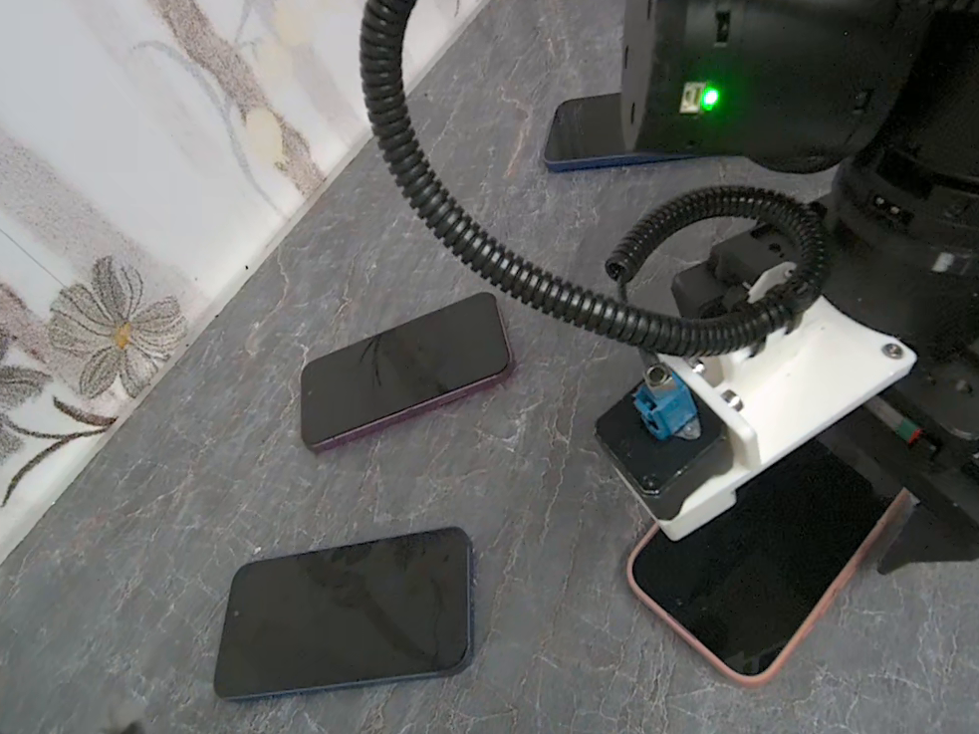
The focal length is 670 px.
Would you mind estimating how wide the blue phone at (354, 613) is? approximately 7.0 centimetres
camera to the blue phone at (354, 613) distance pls approximately 35.2 centimetres
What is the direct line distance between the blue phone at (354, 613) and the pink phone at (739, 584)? approximately 19.2 centimetres
